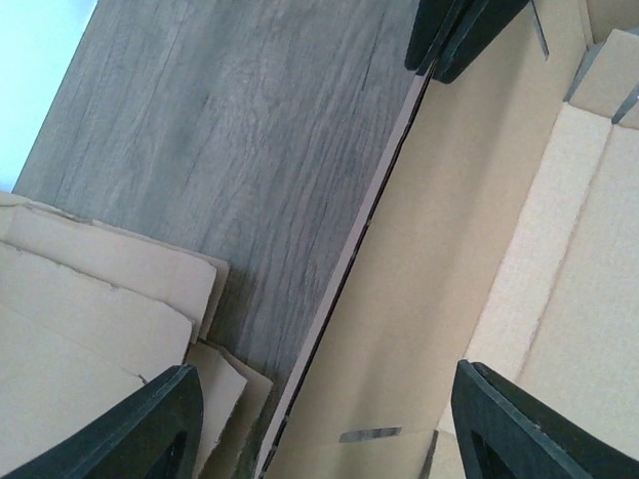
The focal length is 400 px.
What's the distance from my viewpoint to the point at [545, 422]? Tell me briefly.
62 mm.
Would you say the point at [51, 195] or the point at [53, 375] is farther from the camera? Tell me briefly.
The point at [51, 195], by depth.
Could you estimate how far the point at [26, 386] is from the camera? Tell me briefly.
350 mm.
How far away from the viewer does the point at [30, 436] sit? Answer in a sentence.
The camera is 330 mm from the point at [30, 436].
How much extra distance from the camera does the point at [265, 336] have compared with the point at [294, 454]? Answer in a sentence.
It's 154 mm deeper.
